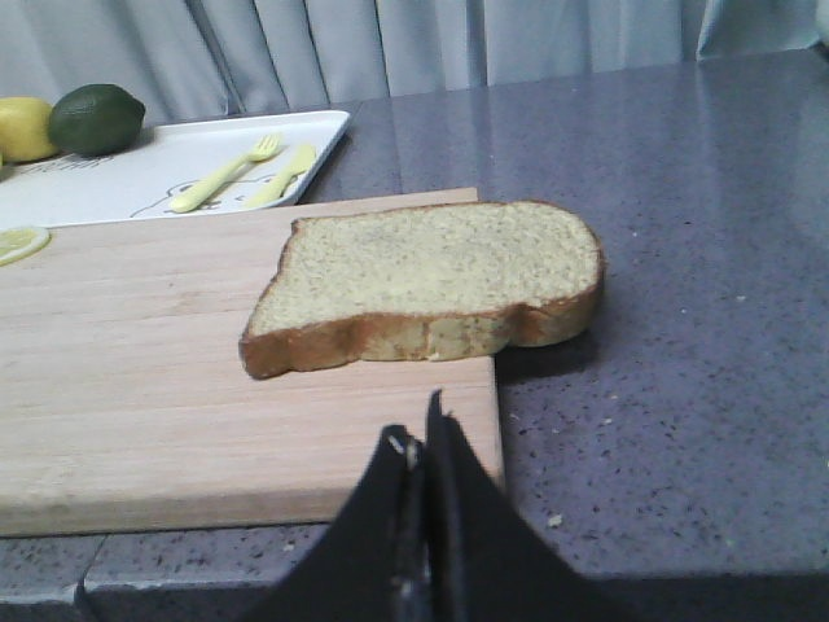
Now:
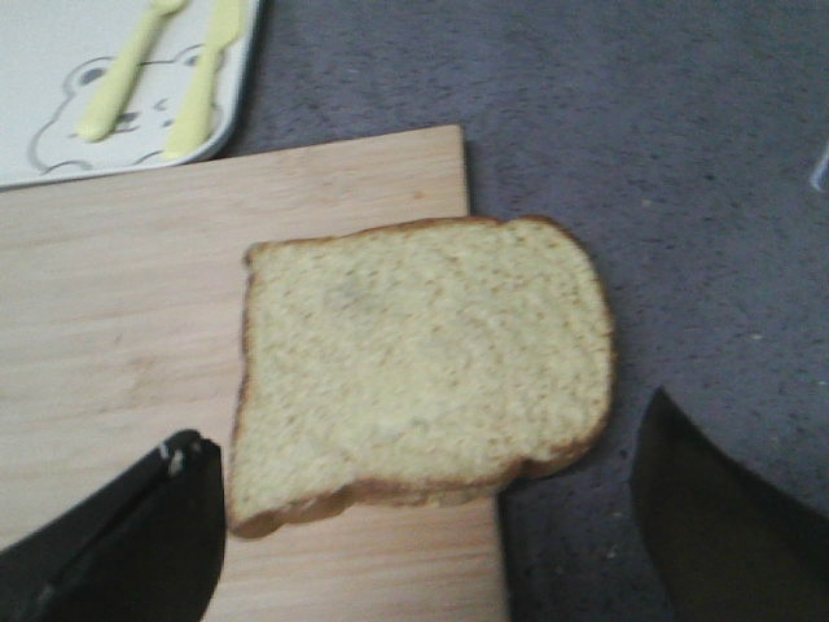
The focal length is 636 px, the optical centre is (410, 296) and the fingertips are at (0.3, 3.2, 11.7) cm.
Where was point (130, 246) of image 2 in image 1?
[196, 244]
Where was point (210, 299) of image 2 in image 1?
[256, 265]
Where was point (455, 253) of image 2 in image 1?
[466, 216]
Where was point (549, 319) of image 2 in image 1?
[544, 243]
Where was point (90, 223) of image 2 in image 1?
[166, 234]
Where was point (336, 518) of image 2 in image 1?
[341, 368]
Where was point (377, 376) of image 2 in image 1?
[392, 268]
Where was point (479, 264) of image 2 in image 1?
[486, 220]
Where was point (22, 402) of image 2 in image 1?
[77, 314]
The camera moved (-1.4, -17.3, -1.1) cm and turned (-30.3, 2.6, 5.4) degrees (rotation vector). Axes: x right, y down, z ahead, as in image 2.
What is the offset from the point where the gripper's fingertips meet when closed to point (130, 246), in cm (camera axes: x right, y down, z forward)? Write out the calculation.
In image 1: (196, 244)
Lens distortion: small
Corrected for the turn = (196, 244) rotated by (30.3, -2.6, -5.4) degrees = (91, -124)
Disparity in y = -124 − 246 = -370 px
Pixels from centre = -124 − 296 = -420 px
Depth = (focal length × move down − pixels from centre × move ahead) ÷ disparity = (636 × (-17.3) − (-420) × (-1.1)) ÷ (-370) = (-11002.8 − 462) ÷ (-370) = -11464.8 ÷ (-370) = 31.0 cm
Right of the camera = (x − centre x) × depth ÷ focal length = (130 − 410) × 31.0 ÷ 636 = -13.6 cm
Down from the camera = (y − centre y) × depth ÷ focal length = (246 − 296) × 31.0 ÷ 636 = -2.4 cm
From the fingertips = (right, down, depth) − fingertips = (-13.6, -2.4, 31.0) − (0.3, 3.2, 11.7) = (-13.9, -5.6, 19.3) cm
If I closed now, would that point be between the fingertips? no
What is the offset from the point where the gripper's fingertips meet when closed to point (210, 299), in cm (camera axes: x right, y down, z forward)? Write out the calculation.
In image 1: (256, 265)
Lens distortion: small
Corrected for the turn = (256, 265) rotated by (30.3, -2.6, -5.4) degrees = (172, -100)
Disparity in y = -100 − 299 = -399 px
Pixels from centre = -100 − 296 = -396 px
Depth = (focal length × move down − pixels from centre × move ahead) ÷ disparity = (636 × (-17.3) − (-396) × (-1.1)) ÷ (-399) = (-11002.8 − 435.6) ÷ (-399) = -11438.4 ÷ (-399) = 28.7 cm
Right of the camera = (x − centre x) × depth ÷ focal length = (210 − 410) × 28.7 ÷ 636 = -9.0 cm
Down from the camera = (y − centre y) × depth ÷ focal length = (299 − 296) × 28.7 ÷ 636 = 0.1 cm
From the fingertips = (right, down, depth) − fingertips = (-9.0, 0.1, 28.7) − (0.3, 3.2, 11.7) = (-9.3, -3.1, 17.0) cm
If I closed now, would that point be between the fingertips? no
